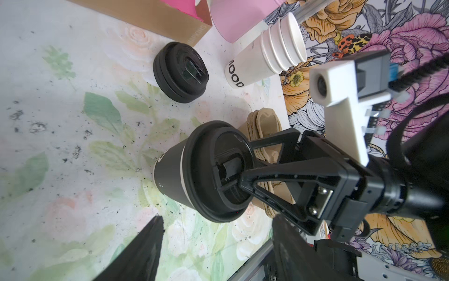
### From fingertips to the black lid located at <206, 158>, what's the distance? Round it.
I'd put it at 2 inches.

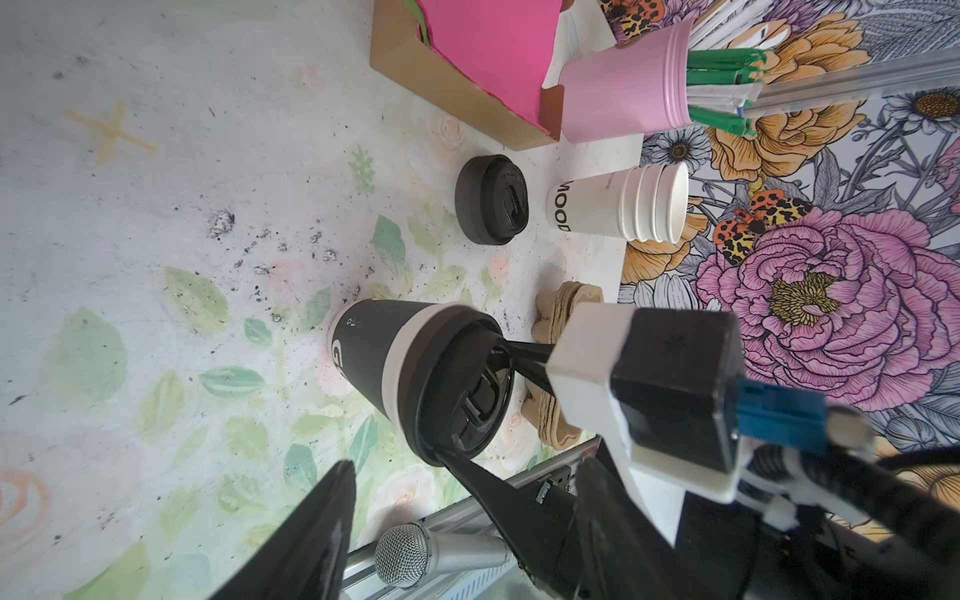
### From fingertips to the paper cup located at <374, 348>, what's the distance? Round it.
I'd put it at 5 inches.

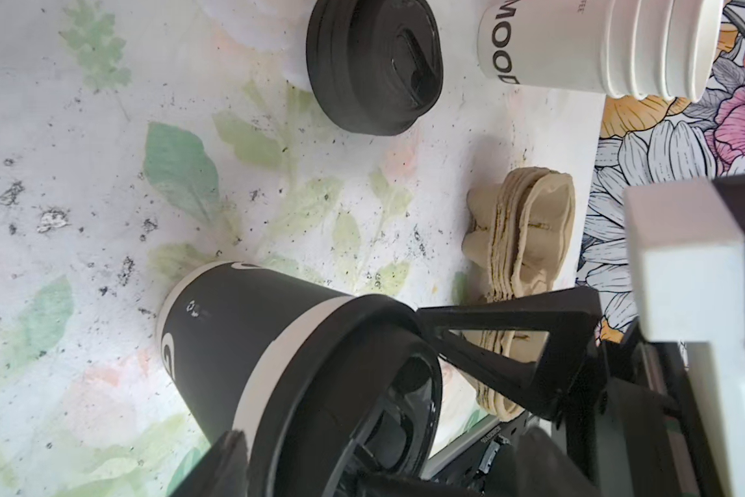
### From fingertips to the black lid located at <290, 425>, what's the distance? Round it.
I'd put it at 2 inches.

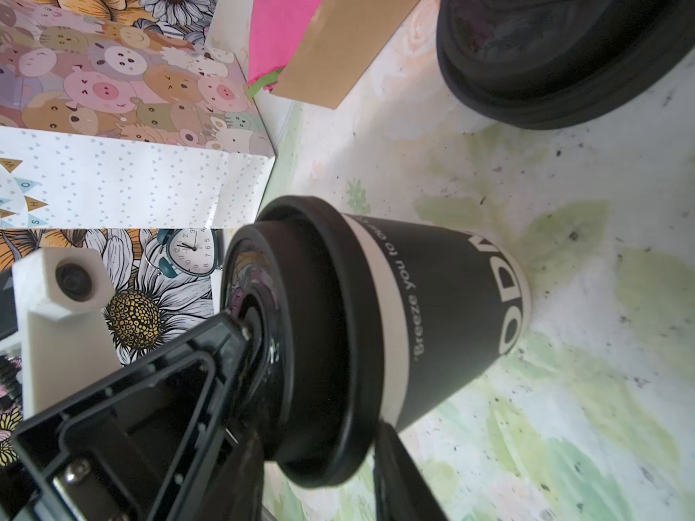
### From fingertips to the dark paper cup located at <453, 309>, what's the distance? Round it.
I'd put it at 2 inches.

